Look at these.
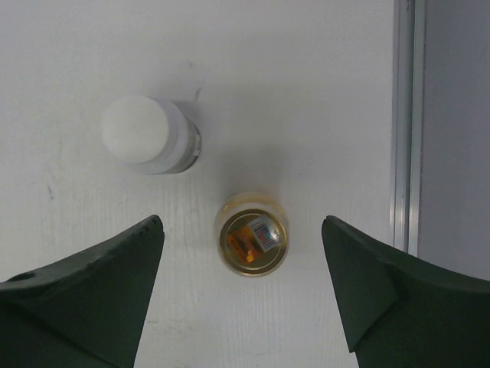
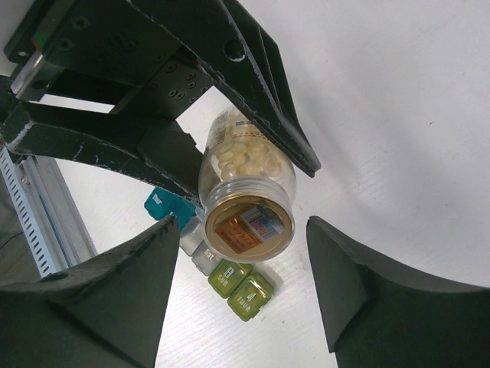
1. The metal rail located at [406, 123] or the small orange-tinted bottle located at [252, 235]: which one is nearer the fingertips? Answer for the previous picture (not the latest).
small orange-tinted bottle
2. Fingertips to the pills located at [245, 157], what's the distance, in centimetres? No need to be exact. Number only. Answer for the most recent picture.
3
